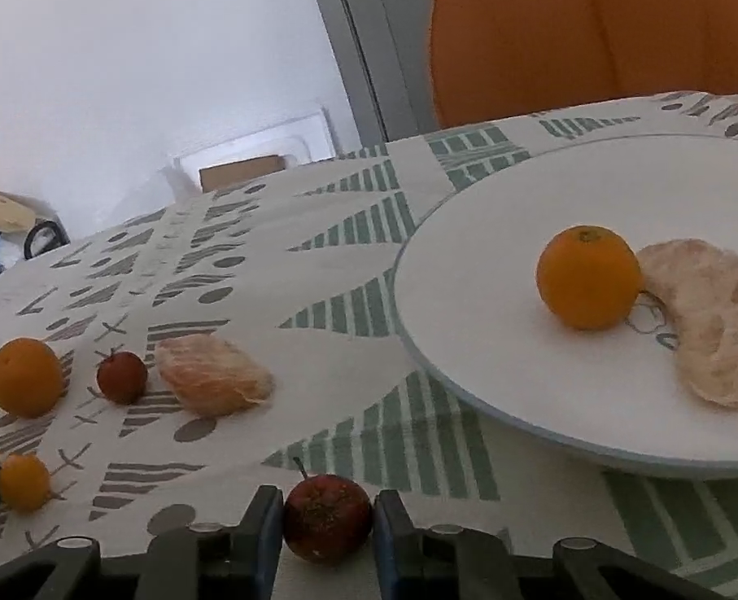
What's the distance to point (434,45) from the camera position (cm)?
Around 63 centimeters.
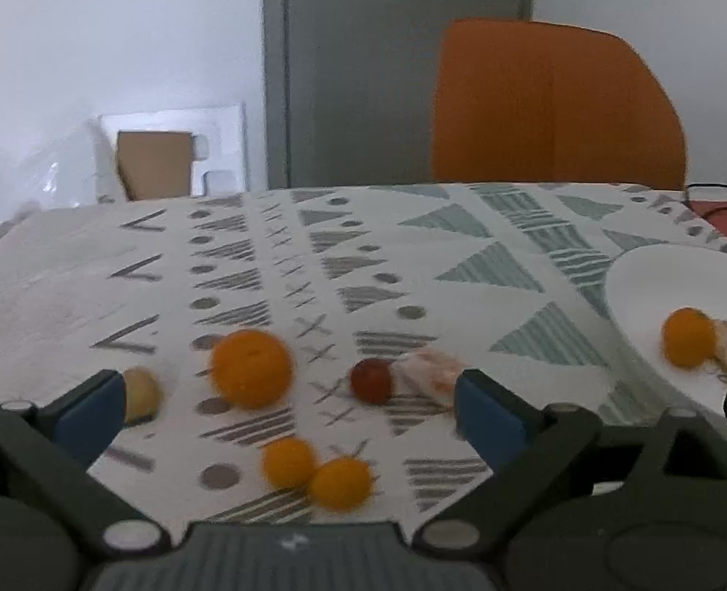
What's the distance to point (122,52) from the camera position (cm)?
Around 140 centimeters.
